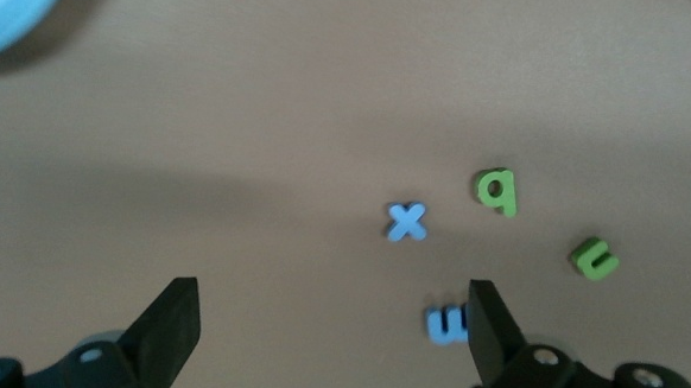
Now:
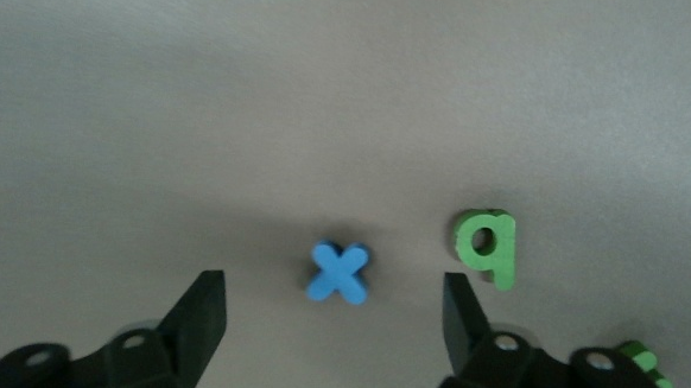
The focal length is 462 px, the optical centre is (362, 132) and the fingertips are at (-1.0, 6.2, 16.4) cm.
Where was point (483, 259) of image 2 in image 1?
[496, 200]
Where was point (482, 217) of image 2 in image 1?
[492, 174]
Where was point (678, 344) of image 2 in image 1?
[620, 234]
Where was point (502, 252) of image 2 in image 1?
[507, 193]
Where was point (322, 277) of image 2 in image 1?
[397, 226]
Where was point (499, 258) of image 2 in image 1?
[505, 197]
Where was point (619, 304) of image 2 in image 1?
[582, 215]
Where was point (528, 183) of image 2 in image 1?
[518, 147]
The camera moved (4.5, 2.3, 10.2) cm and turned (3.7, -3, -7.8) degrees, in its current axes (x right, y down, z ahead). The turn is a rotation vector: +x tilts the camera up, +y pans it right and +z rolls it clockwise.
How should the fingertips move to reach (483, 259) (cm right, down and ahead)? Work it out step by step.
Same point in image 1: (496, 200)
Lens distortion: small
Without the rotation = (496, 200) rotated by (-3.7, 3, 7.8) degrees = (512, 252)
Disparity in x = 512 − 483 = 29 px
Pixels from centre = 512 − 362 = 150 px
Depth = (focal length × move right − pixels from centre × move ahead) ÷ disparity = (462 × 4.5 − 150 × 10.2) ÷ 29 = (2079 − 1530) ÷ 29 = 549 ÷ 29 = 18.9 cm
Right of the camera = (x − centre x) × depth ÷ focal length = (483 − 362) × 18.9 ÷ 462 = 4.9 cm
Down from the camera = (y − centre y) × depth ÷ focal length = (259 − 132) × 18.9 ÷ 462 = 5.2 cm
From the fingertips = (right, down, depth) − fingertips = (4.9, 5.2, 18.9) − (-1.0, 6.2, 16.4) = (5.9, -1.0, 2.5) cm
Between the fingers? no
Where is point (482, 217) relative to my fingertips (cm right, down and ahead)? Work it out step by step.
Same point in image 1: (492, 174)
Lens distortion: small
Without the rotation = (492, 174) rotated by (-3.7, 3, 7.8) degrees = (511, 225)
Disparity in x = 511 − 482 = 29 px
Pixels from centre = 511 − 362 = 149 px
Depth = (focal length × move right − pixels from centre × move ahead) ÷ disparity = (462 × 4.5 − 149 × 10.2) ÷ 29 = (2079 − 1519.8) ÷ 29 = 559.2 ÷ 29 = 19.3 cm
Right of the camera = (x − centre x) × depth ÷ focal length = (482 − 362) × 19.3 ÷ 462 = 5.0 cm
Down from the camera = (y − centre y) × depth ÷ focal length = (217 − 132) × 19.3 ÷ 462 = 3.6 cm
From the fingertips = (right, down, depth) − fingertips = (5.0, 3.6, 19.3) − (-1.0, 6.2, 16.4) = (6.0, -2.6, 2.9) cm
Between the fingers? no
